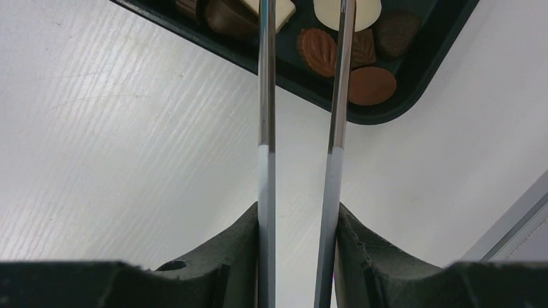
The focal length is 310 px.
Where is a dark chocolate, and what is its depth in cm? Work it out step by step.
Pixel: (397, 24)
Edge pixels: (375, 23), (410, 43)
Size in pixels = √((410 − 375)² + (43 − 23)²) = 40 px
True size ≈ 2.5 cm
Distance = focal length × true size / size in pixels = 310 × 2.5 / 40 = 19.4 cm
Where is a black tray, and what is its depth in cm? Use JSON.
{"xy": [444, 14], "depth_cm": 19.3}
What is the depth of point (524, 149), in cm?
24.4
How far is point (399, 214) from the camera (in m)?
0.254
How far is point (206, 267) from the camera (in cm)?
7.2
